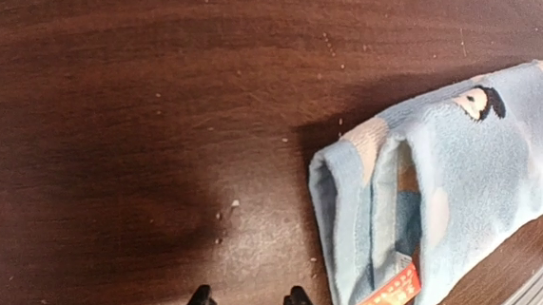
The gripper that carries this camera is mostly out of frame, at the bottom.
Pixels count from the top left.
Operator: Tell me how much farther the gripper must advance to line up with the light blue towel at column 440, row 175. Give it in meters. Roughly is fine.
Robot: around 0.04 meters
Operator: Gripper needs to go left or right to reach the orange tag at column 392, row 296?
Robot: right
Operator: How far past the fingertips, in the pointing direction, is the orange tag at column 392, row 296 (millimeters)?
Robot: around 22 millimeters
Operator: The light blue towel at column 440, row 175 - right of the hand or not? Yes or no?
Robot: yes
